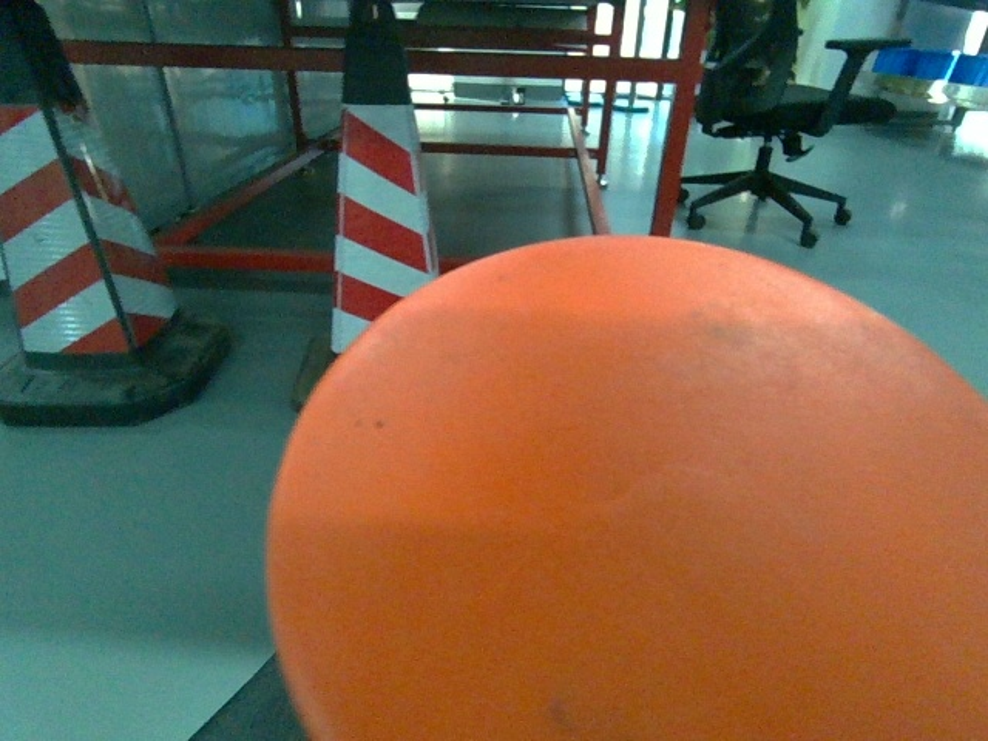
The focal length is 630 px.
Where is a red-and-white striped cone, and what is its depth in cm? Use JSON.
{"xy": [94, 300], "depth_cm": 106.6}
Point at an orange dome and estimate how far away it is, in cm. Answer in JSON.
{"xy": [622, 487], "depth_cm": 6.8}
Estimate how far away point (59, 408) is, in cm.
106.8
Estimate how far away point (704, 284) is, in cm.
9.0
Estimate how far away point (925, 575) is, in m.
0.063
